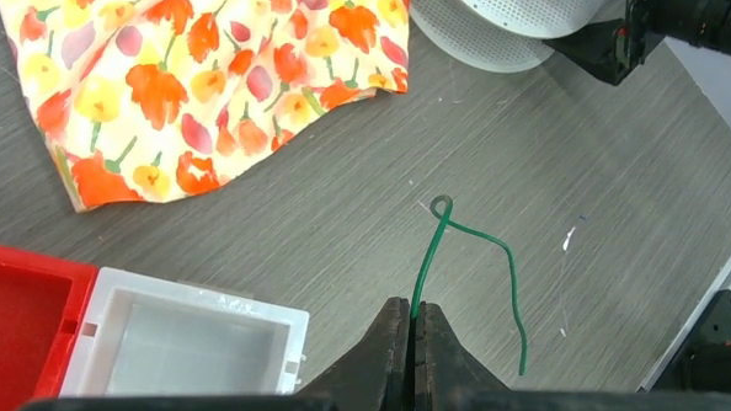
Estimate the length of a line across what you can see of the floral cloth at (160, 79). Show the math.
Physical size ≈ 27.5 cm
Opposite edges: (21, 79), (406, 79)
Size in pixels = 406 - 21 = 385 px
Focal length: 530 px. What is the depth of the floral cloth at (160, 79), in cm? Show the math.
Distance = focal length * physical size / size in pixels = 530 * 27.5 / 385 = 37.9 cm
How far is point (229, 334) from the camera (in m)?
0.384
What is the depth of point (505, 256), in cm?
48.4
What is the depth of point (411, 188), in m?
0.462
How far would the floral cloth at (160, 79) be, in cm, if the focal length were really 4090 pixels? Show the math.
Distance = focal length * physical size / size in pixels = 4090 * 27.5 / 385 = 292.1 cm
